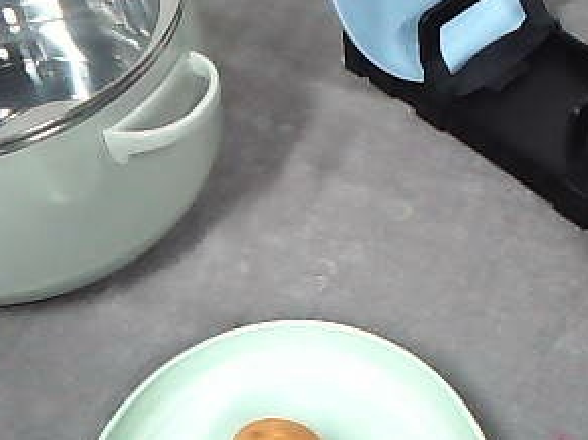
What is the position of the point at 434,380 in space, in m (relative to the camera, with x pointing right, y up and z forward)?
(0.071, -0.081, 0.463)

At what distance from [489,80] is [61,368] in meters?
0.33

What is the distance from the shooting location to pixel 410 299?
0.53 m

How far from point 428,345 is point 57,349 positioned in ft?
0.69

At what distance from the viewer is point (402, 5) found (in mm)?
604

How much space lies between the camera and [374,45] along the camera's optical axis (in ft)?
1.92

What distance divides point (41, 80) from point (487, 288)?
0.33 metres

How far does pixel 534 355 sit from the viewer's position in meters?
0.49

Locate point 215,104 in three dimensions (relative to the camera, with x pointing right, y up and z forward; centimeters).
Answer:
(-4.2, 6.2, 48.6)

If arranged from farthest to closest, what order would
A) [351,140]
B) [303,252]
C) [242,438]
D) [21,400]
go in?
1. [351,140]
2. [303,252]
3. [21,400]
4. [242,438]

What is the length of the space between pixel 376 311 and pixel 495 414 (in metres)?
0.09

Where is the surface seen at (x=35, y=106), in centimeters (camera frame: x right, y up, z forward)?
(-17.4, 7.7, 61.6)

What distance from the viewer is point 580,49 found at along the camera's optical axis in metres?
0.62

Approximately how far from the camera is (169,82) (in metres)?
0.49

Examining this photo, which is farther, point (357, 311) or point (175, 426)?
point (357, 311)

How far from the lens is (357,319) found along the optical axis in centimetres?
52.1

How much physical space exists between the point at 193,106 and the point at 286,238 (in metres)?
0.11

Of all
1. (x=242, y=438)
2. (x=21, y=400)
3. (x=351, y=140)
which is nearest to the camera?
(x=242, y=438)

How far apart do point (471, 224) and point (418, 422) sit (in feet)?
0.47

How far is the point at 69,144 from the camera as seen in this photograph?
0.46m

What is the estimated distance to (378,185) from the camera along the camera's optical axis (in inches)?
22.90

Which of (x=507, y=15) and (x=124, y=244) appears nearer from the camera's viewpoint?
(x=124, y=244)

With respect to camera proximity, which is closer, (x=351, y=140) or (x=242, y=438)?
(x=242, y=438)
